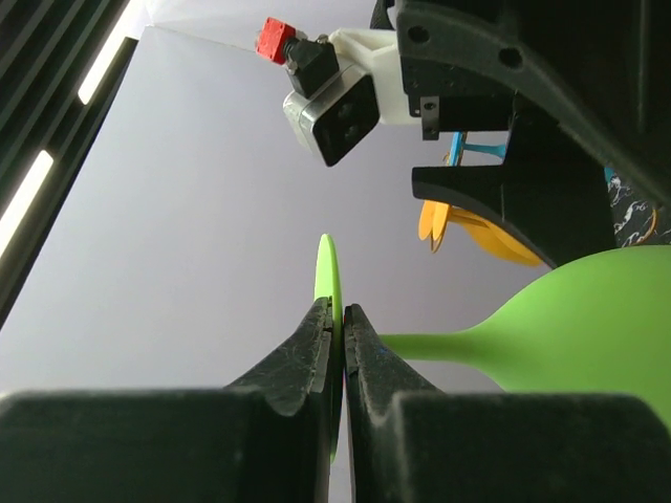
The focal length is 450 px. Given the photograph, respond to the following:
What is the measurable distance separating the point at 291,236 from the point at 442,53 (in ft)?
2.293

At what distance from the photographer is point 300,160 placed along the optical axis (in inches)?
35.95

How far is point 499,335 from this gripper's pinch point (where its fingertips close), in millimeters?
55

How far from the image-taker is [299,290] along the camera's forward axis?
2.656 feet

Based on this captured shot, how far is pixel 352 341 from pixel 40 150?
2502mm

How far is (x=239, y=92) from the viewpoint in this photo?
96.0 cm

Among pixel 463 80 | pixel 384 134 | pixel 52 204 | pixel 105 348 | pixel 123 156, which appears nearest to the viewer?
pixel 463 80

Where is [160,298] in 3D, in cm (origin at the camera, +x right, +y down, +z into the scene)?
(-29.8, 8.0, 78.0)

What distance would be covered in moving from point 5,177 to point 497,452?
249.9 centimetres

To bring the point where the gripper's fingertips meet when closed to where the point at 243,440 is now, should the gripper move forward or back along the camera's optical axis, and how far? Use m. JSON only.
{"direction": "back", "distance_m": 0.115}

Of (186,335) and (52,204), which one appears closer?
(186,335)

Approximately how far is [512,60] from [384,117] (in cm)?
9.5

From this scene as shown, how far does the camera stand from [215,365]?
2.452 ft

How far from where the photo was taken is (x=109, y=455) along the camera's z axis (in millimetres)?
31

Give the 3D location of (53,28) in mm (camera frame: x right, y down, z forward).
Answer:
(-1276, -1012, 2073)

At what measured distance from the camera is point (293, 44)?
20.9 centimetres

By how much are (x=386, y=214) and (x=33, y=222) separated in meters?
1.994

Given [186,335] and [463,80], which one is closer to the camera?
[463,80]

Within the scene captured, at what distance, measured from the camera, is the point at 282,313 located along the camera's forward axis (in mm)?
791

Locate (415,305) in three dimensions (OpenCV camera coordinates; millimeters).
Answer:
(146, 98, 820)

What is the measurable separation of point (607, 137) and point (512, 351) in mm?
73

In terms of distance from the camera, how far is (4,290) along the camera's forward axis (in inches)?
82.20

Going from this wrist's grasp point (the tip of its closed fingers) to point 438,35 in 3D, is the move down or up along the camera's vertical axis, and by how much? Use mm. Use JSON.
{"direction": "up", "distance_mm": 93}

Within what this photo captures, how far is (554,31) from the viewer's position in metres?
0.141

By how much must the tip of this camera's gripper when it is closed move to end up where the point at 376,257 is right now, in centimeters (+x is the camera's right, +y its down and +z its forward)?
(7.7, -0.8, 70.0)

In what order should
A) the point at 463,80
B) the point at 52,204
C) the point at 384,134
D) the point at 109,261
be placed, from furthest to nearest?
the point at 52,204, the point at 384,134, the point at 109,261, the point at 463,80

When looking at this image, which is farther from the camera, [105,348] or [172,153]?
[172,153]
